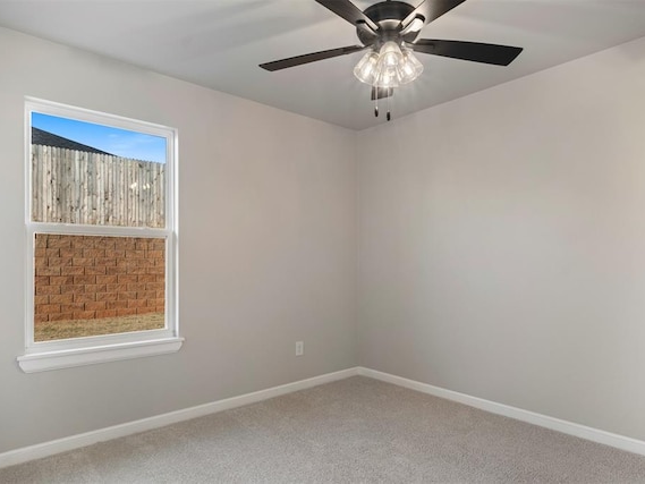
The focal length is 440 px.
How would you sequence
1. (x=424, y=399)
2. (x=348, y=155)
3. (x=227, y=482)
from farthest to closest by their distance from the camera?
(x=348, y=155) → (x=424, y=399) → (x=227, y=482)

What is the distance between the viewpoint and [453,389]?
11.7 feet

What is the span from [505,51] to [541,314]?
1923 millimetres

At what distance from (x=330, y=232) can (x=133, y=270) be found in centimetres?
183

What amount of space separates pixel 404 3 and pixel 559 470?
99.9 inches

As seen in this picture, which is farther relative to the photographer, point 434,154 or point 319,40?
point 434,154

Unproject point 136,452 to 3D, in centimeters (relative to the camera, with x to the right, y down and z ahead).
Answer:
(-112, 127, 264)

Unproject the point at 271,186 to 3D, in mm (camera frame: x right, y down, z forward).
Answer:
(-437, -476, 3772)

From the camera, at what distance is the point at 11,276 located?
2518 mm

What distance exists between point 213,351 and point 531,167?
272 centimetres

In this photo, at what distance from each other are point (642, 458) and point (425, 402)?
4.63 ft

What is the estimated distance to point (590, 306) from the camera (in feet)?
9.30

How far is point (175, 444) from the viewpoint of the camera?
9.03 ft

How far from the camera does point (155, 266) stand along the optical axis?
3205mm

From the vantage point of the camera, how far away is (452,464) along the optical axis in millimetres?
2501

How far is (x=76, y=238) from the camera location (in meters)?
2.83

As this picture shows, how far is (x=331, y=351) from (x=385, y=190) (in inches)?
63.7

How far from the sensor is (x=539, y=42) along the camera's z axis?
2.65 metres

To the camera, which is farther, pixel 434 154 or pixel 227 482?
pixel 434 154

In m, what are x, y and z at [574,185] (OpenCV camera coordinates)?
(1.67, -0.38, 2.93)

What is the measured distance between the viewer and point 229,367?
11.4ft

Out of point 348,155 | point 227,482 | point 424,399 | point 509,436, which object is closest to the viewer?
point 227,482

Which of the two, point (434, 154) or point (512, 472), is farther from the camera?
point (434, 154)
